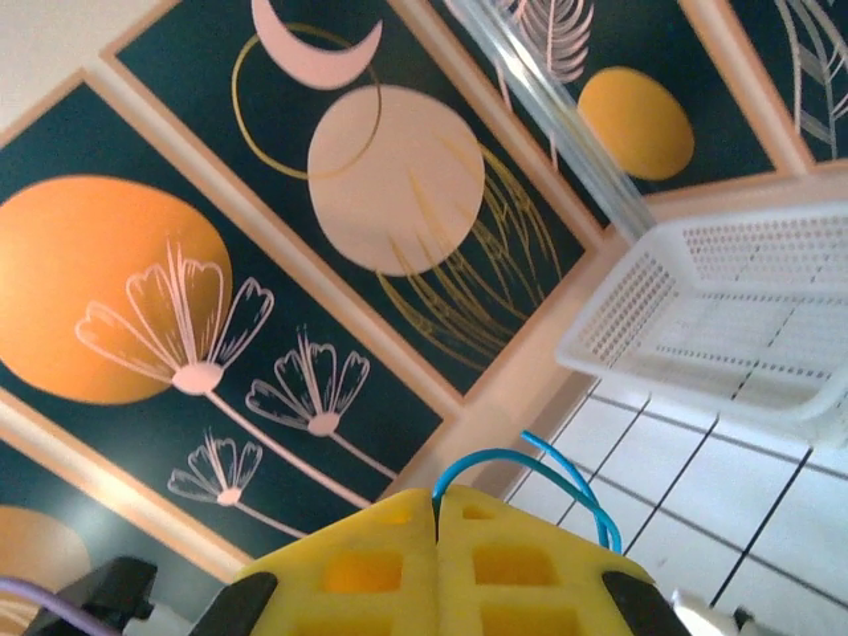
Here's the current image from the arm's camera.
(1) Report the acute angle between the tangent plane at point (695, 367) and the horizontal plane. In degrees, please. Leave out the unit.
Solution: 0
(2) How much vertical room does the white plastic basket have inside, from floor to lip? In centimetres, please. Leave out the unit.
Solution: 10.1
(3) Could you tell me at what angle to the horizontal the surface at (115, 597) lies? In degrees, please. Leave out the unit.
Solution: 61
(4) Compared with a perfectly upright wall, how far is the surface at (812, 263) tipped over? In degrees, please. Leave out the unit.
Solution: 11
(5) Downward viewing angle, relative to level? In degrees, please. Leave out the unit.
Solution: 19
